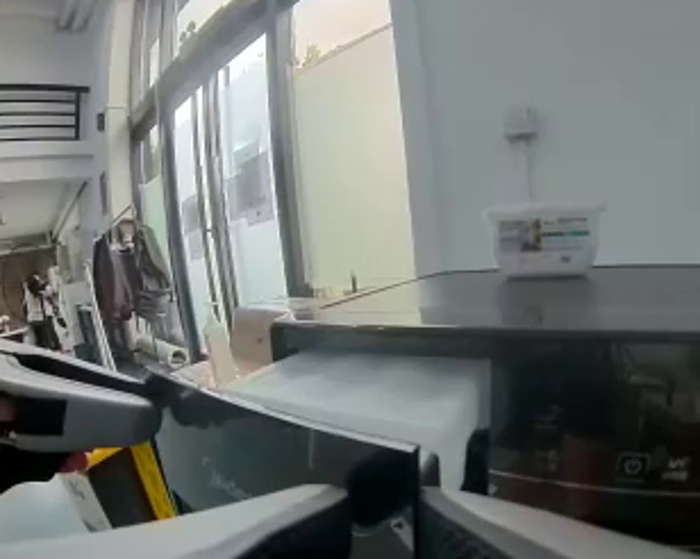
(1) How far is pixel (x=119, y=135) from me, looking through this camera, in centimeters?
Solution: 344.8 cm
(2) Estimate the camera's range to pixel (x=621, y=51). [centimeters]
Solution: 65.1 cm
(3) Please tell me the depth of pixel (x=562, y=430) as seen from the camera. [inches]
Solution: 6.3 in
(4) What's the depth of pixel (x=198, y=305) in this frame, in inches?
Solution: 115.2 in
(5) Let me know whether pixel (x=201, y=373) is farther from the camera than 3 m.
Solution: No
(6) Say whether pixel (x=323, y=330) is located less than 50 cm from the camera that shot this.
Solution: Yes
